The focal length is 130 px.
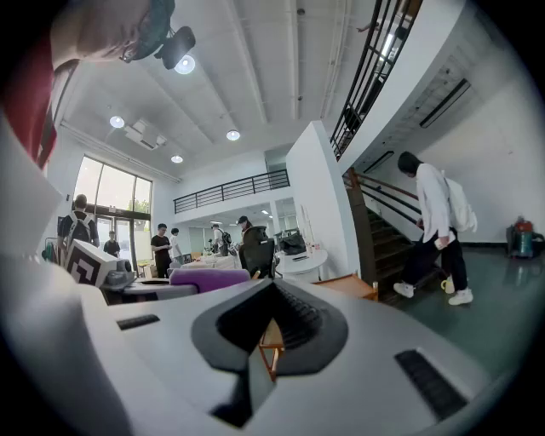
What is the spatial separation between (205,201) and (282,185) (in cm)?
336.8

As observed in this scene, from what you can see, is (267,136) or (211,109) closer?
(211,109)

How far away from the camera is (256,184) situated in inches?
200.84

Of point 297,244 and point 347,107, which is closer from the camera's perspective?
point 297,244

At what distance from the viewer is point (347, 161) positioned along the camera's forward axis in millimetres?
2877

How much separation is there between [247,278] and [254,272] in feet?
3.472

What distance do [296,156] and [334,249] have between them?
183.3cm

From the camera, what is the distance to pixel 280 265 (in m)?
1.059

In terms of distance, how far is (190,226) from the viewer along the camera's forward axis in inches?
223.22

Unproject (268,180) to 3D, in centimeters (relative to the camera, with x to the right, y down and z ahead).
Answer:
(-18.4, -146.2, 511.3)

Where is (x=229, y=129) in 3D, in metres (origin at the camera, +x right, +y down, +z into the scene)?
(-1.866, -3.720, 4.723)

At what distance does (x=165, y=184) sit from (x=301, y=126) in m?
6.810

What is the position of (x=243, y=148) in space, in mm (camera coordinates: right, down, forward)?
(-1352, -3036, 5317)

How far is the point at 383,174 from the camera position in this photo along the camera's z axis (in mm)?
2656

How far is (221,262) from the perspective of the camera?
176.7cm

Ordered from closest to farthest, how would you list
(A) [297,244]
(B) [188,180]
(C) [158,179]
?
(A) [297,244] → (C) [158,179] → (B) [188,180]

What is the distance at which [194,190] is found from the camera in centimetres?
534.8

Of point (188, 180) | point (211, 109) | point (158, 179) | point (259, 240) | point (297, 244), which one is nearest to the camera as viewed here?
point (259, 240)

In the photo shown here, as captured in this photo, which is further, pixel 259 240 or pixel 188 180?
pixel 188 180

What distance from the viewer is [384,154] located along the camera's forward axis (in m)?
2.213

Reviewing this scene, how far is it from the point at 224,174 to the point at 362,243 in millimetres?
5667

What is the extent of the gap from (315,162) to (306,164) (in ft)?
1.572

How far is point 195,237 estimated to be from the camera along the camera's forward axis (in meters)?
5.625
